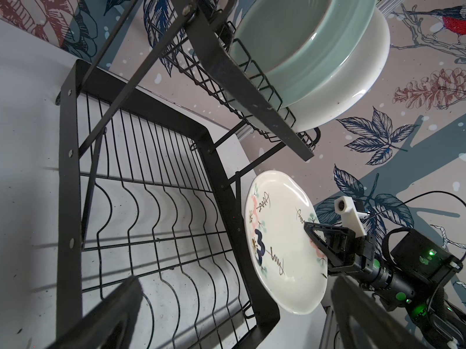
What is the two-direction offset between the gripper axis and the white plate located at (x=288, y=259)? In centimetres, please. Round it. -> 9 cm right, 17 cm down
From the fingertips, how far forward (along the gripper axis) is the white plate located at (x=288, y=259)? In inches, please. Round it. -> 6 in
